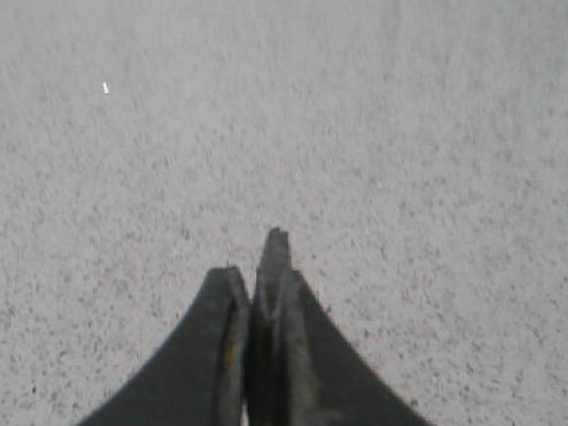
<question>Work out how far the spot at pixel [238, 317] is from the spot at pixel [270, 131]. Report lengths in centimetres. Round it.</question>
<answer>32</answer>
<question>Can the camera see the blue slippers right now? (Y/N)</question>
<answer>N</answer>
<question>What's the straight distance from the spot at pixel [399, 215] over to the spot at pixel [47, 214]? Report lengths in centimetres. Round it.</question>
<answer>18</answer>
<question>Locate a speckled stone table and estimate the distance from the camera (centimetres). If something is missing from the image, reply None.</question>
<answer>[160, 103], 45 cm</answer>
